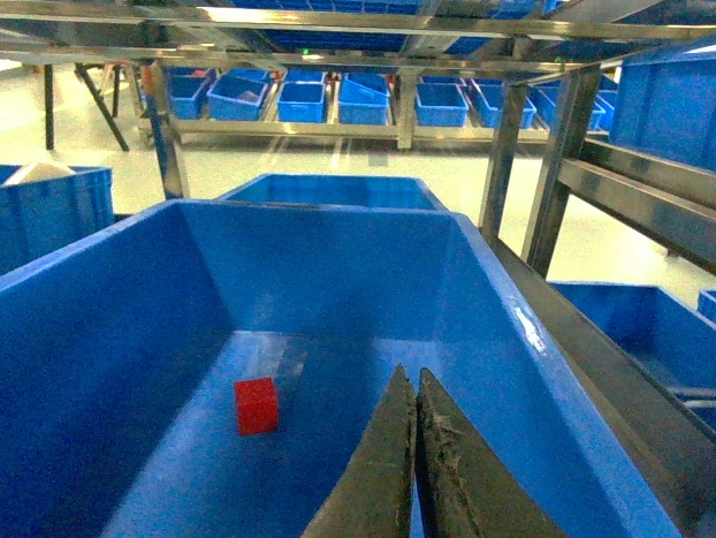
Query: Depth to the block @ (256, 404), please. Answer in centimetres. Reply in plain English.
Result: The depth is 41.1 centimeters.
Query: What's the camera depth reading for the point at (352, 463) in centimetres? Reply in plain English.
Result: The point at (352, 463) sits about 7.1 centimeters away.
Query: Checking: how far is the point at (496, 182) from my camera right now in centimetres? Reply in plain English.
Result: Close to 90.3 centimeters.
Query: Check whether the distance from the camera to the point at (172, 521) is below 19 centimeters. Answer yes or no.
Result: No.
